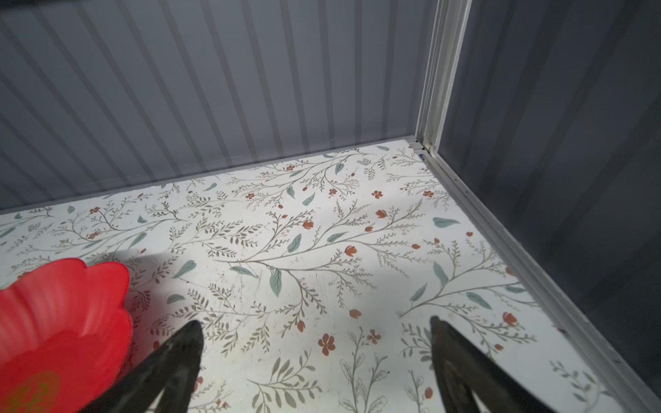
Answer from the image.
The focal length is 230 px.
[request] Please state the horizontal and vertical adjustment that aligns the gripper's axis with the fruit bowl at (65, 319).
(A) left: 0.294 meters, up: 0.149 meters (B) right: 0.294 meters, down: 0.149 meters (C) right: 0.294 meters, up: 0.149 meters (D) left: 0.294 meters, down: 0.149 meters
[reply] D
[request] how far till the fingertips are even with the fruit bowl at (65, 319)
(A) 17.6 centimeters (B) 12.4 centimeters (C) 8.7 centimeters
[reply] B
